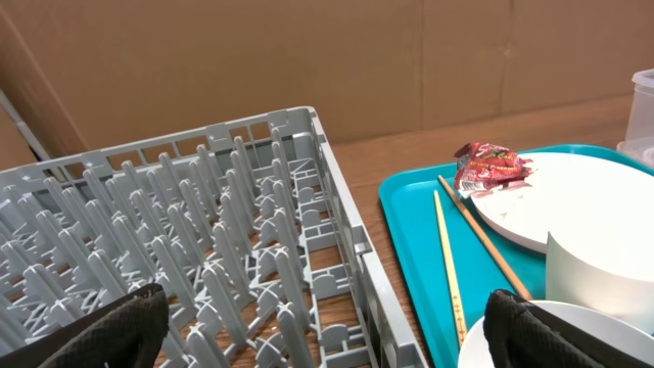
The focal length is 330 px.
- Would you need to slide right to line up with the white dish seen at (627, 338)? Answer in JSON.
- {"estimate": true}
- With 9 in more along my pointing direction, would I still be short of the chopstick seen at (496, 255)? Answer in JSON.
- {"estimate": false}
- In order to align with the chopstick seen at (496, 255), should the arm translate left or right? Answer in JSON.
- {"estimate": "right"}
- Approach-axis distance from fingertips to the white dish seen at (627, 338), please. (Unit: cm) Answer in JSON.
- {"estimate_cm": 6.2}
